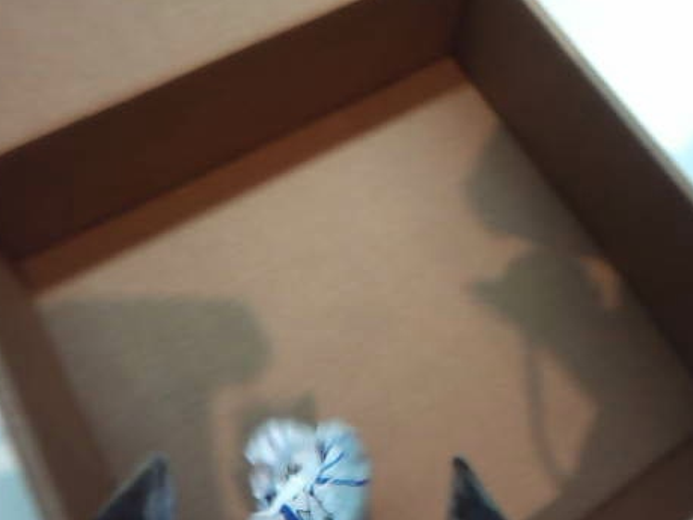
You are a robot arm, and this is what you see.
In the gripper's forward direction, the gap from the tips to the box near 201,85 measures sixteen centimetres.
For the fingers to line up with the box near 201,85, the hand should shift five centimetres to the left.
